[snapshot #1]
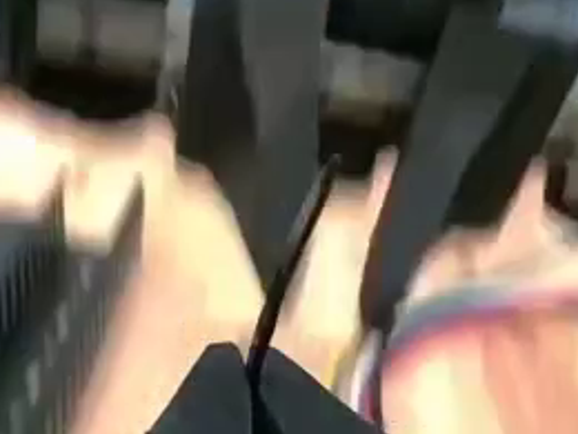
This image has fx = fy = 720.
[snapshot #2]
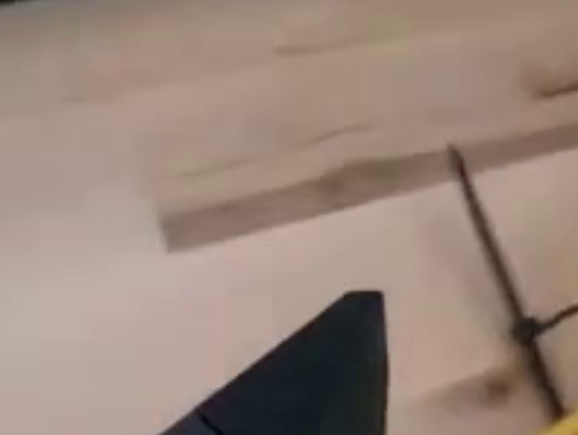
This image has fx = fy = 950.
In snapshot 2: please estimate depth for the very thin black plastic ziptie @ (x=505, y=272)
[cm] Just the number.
21.4

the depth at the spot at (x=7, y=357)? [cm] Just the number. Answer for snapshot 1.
32.3

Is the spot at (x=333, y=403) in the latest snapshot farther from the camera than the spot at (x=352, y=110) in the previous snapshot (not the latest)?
no

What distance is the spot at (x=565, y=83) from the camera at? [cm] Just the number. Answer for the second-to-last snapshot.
17.6

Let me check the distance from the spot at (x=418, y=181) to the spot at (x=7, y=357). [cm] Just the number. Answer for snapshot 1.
25.3

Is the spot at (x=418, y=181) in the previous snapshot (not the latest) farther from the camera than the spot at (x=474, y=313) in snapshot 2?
no

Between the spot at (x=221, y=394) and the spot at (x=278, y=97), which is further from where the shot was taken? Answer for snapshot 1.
spot at (x=278, y=97)

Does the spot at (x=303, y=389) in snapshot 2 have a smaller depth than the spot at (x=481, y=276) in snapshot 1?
yes

